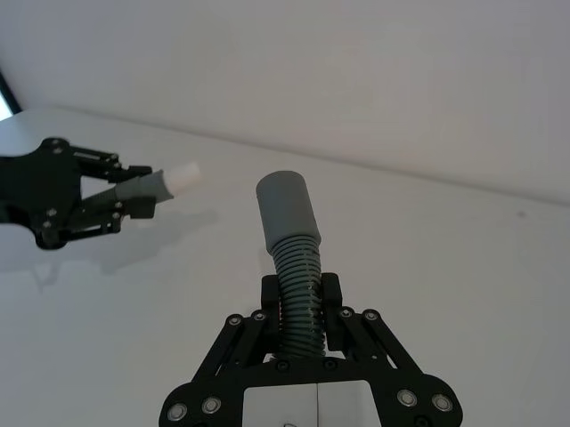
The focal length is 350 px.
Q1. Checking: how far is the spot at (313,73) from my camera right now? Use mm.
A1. ~431 millimetres.

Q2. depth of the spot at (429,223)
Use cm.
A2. ~38 centimetres.

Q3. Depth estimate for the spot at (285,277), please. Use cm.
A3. ~16 centimetres.

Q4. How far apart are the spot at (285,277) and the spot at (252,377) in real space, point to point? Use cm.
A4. ~6 centimetres.

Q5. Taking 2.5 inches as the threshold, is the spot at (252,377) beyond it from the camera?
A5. Yep.

